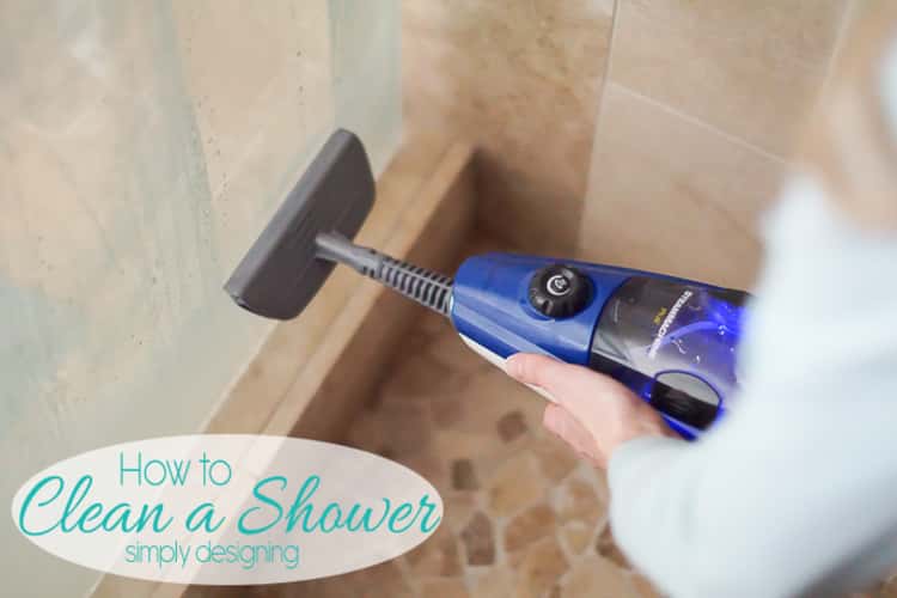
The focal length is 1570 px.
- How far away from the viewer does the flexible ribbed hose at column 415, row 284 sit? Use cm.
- approx. 139 cm
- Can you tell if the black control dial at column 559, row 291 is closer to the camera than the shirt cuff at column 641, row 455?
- no
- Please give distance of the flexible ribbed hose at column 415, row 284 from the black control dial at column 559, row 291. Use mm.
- approx. 166 mm
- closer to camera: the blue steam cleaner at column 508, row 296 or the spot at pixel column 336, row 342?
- the blue steam cleaner at column 508, row 296
